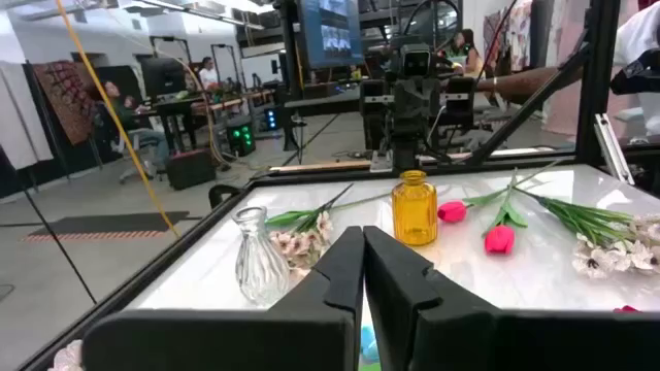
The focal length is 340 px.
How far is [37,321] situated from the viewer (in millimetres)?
1893

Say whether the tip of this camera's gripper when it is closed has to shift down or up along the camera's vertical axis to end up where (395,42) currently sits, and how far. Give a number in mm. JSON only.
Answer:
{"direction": "up", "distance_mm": 284}

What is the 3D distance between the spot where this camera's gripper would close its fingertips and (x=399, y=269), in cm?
3.5

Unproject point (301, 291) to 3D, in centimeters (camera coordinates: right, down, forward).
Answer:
(-0.6, 2.0, 6.5)

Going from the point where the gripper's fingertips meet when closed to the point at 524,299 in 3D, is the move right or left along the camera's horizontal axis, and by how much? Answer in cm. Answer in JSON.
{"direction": "right", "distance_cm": 18.6}

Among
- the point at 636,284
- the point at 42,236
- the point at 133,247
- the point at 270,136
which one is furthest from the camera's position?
the point at 270,136

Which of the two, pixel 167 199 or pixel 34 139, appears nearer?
pixel 167 199

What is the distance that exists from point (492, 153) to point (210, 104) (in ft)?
14.98

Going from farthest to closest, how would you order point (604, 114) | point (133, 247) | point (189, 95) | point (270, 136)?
point (270, 136)
point (189, 95)
point (133, 247)
point (604, 114)

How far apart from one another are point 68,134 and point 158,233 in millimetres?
3325

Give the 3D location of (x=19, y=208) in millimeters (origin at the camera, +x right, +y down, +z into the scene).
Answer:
(-3917, 248, 4126)

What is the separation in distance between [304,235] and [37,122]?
5801 mm

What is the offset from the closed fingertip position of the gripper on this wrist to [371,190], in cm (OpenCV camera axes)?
(7.0, -1.6, 58.5)

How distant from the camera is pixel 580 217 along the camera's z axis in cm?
42.6

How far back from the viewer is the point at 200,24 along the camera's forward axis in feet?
16.82

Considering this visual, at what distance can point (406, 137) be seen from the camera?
72.7 cm

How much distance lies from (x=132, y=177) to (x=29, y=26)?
7.895 feet

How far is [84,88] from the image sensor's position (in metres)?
5.02

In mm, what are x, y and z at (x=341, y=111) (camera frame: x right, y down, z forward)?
(36, -311, 1351)

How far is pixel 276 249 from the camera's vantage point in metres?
0.38

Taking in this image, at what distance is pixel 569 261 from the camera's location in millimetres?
387

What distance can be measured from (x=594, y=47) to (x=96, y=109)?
5.92 metres

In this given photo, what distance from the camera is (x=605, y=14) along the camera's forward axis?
23.10 inches

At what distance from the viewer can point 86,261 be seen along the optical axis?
8.275 ft

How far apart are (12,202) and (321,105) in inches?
205.38

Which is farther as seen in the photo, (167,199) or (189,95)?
(189,95)
